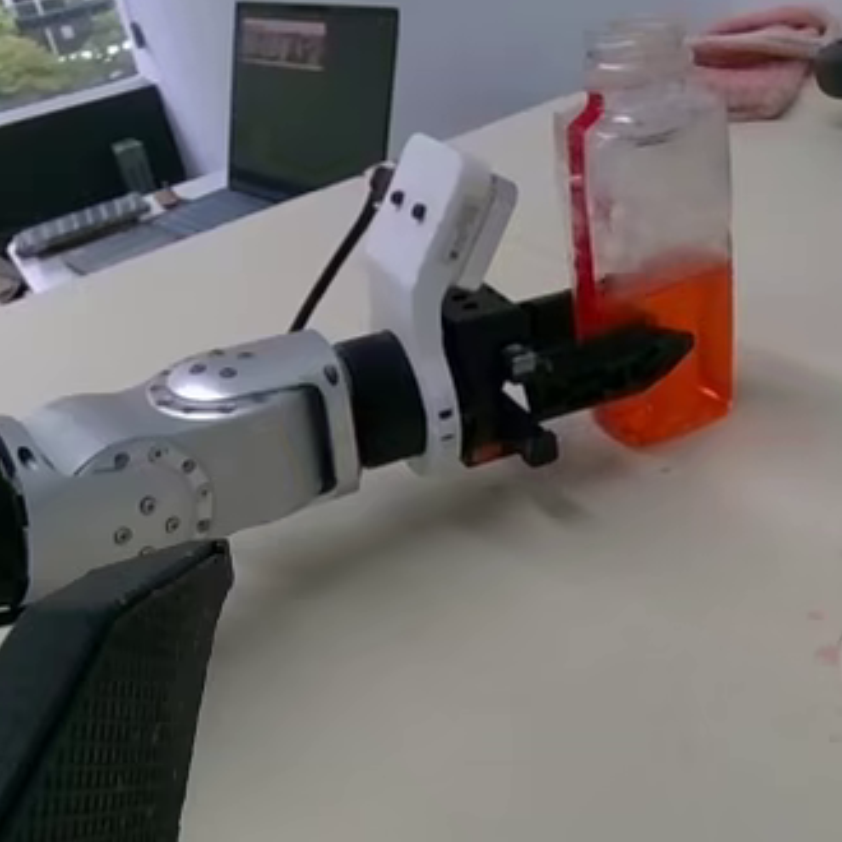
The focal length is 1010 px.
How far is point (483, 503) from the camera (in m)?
0.40
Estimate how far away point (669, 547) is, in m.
0.36
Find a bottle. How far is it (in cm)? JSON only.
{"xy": [644, 156], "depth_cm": 34.7}
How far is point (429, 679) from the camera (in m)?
0.33
